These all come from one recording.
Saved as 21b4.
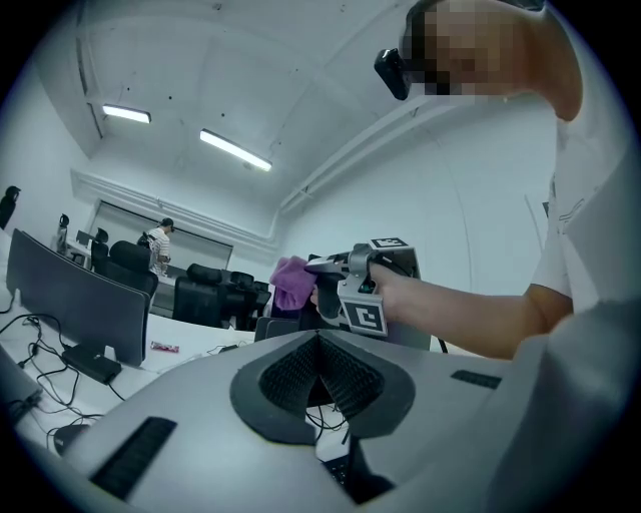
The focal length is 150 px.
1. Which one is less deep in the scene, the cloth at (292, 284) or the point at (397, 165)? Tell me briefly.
Looks like the cloth at (292, 284).
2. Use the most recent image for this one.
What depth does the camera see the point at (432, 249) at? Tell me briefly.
Looks like 39.9 in.
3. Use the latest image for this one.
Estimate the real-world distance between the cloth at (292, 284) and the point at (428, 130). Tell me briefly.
roughly 86.0 in
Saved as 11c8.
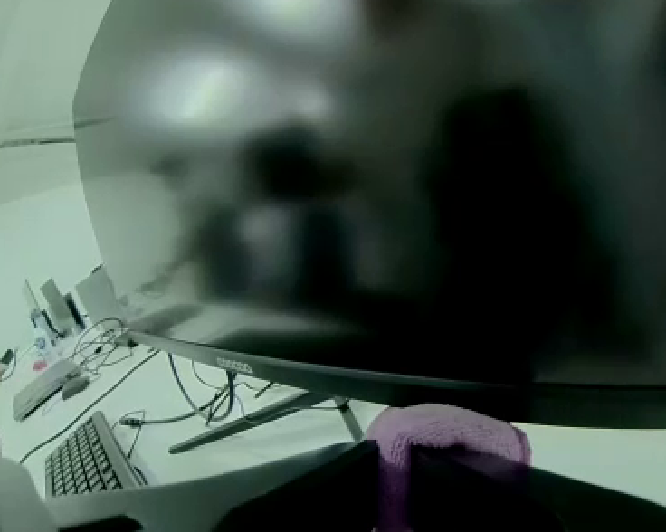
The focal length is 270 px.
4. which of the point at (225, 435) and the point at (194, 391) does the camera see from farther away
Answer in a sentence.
That would be the point at (194, 391).
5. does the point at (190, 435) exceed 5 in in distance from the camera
Yes
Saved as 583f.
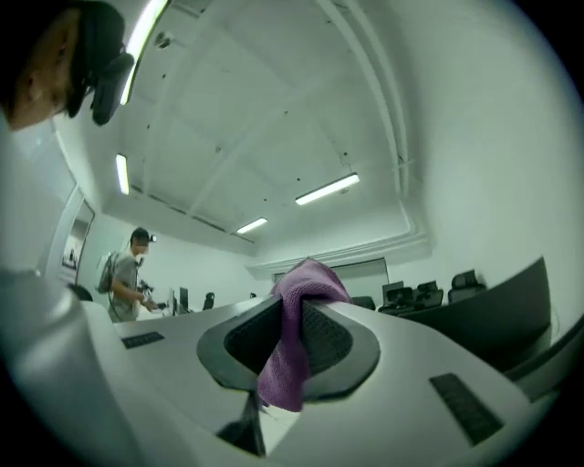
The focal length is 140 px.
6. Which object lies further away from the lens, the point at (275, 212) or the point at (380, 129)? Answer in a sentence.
I'd go with the point at (275, 212).
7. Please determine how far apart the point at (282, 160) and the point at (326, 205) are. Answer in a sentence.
I get 70.2 in.
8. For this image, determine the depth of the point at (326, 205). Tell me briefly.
Somewhere near 144.3 in.
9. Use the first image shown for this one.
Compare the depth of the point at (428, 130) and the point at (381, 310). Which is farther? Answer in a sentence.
The point at (428, 130) is the farther one.
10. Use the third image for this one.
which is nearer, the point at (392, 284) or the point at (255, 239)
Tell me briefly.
The point at (392, 284), by the look of it.
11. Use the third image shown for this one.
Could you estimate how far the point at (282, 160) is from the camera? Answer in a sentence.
The depth is 95.4 in.
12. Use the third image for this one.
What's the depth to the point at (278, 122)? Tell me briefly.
Approximately 68.5 in.
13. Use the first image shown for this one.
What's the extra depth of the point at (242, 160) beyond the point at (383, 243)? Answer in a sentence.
It's 93.1 in deeper.
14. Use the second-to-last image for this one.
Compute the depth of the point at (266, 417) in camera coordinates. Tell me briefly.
Maybe 11.7 in.
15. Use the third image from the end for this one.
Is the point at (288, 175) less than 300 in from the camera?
Yes
